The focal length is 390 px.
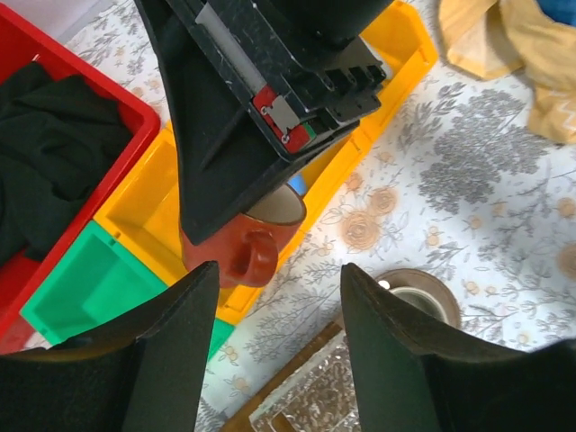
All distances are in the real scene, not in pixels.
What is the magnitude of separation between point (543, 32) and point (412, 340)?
429 mm

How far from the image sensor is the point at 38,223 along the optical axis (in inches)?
16.24

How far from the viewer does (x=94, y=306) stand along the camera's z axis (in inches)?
18.01

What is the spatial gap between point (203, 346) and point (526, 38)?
1.448 ft

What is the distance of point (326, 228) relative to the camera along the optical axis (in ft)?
1.426

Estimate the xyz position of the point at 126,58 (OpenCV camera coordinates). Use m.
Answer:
(-0.217, -0.212, 0.517)

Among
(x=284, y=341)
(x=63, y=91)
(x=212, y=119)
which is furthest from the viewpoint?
(x=63, y=91)

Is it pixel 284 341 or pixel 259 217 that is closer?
pixel 259 217

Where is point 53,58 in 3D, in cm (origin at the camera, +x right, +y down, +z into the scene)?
(-29.1, -19.6, 47.6)

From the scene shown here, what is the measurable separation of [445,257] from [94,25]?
551 millimetres

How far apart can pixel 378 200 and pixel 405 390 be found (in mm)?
371

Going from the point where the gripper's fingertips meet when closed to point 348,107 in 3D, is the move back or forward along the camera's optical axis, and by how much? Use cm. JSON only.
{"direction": "back", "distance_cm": 2.4}

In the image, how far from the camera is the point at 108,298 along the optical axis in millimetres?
457

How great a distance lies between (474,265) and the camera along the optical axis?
40.4 cm

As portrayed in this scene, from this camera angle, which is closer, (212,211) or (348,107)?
(348,107)

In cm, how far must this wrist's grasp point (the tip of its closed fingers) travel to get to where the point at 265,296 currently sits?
29.2

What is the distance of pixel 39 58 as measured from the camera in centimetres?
51.5

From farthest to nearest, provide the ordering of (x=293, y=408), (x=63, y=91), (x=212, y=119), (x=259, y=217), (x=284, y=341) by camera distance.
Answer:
(x=63, y=91)
(x=284, y=341)
(x=293, y=408)
(x=259, y=217)
(x=212, y=119)

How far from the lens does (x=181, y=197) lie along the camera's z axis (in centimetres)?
17.2

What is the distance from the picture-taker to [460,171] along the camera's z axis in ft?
1.386

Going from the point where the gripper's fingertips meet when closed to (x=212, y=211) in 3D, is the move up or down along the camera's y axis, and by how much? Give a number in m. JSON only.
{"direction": "up", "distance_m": 0.022}

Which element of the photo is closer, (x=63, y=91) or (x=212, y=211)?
(x=212, y=211)

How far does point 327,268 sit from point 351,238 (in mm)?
42

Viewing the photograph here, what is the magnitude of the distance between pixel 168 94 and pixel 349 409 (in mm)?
337

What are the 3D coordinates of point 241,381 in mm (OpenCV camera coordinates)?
(-51, 181, 420)

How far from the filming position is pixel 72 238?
0.394m

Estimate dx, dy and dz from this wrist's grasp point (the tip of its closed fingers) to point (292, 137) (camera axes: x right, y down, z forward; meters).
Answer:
(0.004, -0.043, -0.038)
